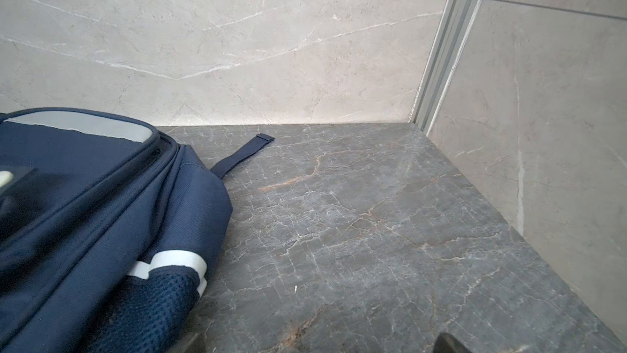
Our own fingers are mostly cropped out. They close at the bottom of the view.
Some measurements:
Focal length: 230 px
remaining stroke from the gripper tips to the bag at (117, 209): 3.4 in.
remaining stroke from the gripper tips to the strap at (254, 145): 11.5 in.
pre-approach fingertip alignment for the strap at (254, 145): Left by 3.8 in and up by 0.3 in.
